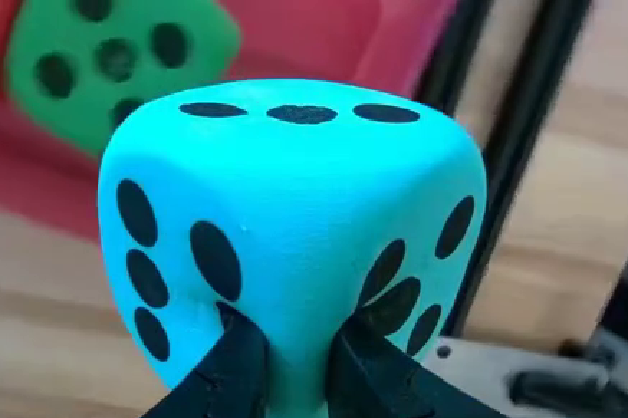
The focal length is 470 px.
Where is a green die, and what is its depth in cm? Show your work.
Location: (104, 55)
Edge pixels: (7, 76), (220, 76)
Apparent size = 220 - 7 = 213 px
Actual size ~ 8.6 cm
Depth = focal length * actual size / apparent size = 470 * 8.6 / 213 = 19.0 cm
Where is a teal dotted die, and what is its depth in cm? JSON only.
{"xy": [292, 188], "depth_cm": 8.6}
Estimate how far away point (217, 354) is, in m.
0.082
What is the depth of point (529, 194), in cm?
30.6
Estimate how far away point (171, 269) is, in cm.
11.1
